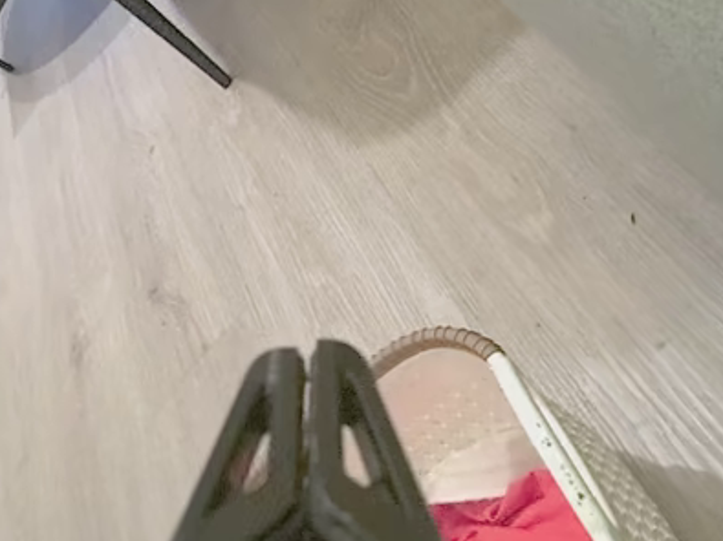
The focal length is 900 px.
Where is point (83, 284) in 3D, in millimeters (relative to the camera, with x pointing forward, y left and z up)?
(1189, 373, -18)

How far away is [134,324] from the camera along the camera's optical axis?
1045mm

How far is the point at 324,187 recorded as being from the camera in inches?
34.25

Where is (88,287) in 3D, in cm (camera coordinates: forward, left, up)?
(117.6, 36.2, -2.3)

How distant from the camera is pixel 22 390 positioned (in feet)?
3.97

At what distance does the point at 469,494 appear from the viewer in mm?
548

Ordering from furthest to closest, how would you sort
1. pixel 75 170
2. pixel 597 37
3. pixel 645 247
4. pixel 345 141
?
1. pixel 75 170
2. pixel 345 141
3. pixel 645 247
4. pixel 597 37

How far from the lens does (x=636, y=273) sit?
589 mm

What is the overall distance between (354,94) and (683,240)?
1.338 feet

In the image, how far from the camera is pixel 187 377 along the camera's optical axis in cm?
92.0

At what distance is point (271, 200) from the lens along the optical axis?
927 mm

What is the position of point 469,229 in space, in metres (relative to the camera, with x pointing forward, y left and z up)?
(0.708, -0.083, 0.033)

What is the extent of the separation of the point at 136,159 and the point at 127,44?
27.9 centimetres

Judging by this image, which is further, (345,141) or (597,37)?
(345,141)

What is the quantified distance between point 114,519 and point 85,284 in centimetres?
37.5

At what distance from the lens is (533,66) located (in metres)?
0.72

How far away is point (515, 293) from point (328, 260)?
222 millimetres

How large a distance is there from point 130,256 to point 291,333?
15.07 inches

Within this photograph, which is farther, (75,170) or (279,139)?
(75,170)

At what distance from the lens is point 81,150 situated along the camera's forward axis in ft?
4.52

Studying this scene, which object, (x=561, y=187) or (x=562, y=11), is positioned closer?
(x=562, y=11)

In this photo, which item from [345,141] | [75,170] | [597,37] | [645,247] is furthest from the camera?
[75,170]

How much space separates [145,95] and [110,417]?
491mm
